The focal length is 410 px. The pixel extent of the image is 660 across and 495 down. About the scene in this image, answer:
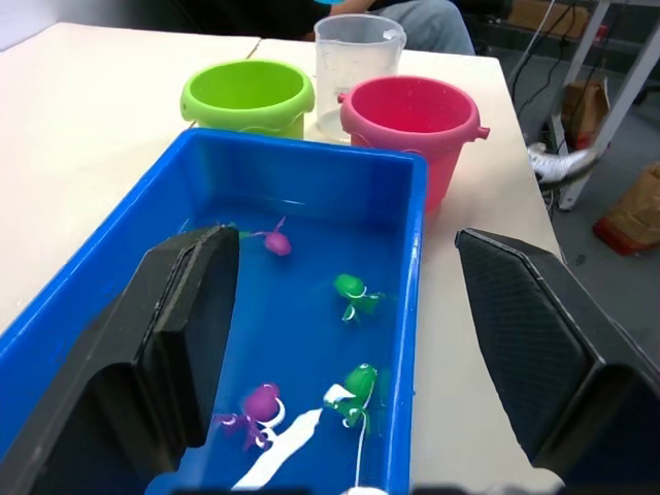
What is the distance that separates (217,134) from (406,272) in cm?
19.0

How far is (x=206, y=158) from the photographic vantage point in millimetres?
330

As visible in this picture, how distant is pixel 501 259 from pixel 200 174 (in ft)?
1.002

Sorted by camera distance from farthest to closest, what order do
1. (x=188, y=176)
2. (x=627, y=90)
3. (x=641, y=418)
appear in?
(x=627, y=90) > (x=188, y=176) > (x=641, y=418)

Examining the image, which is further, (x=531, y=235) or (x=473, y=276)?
(x=531, y=235)

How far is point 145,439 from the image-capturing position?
0.199 ft

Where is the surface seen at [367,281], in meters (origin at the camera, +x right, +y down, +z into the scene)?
(0.027, 0.025, 0.297)

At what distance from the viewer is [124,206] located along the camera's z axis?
266 millimetres

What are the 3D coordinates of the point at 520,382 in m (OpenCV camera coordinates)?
(0.033, 0.024, 0.071)

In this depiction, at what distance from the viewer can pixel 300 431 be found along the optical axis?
0.221 metres

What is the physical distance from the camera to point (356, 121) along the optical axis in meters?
0.320

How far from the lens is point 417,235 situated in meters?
0.241

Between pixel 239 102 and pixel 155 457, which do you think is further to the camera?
pixel 239 102

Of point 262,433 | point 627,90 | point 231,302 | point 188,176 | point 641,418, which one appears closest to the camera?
point 641,418

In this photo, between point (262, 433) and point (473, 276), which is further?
point (262, 433)

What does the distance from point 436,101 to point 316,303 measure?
0.218 metres

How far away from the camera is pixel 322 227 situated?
1.101ft

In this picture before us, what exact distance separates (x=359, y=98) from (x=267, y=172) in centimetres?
11.4

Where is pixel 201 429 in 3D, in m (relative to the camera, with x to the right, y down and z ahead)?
(-0.022, 0.031, 0.068)

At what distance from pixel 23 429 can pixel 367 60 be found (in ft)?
1.430

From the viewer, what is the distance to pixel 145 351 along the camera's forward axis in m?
0.055

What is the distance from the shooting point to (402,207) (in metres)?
0.309

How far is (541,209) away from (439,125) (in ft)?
0.422
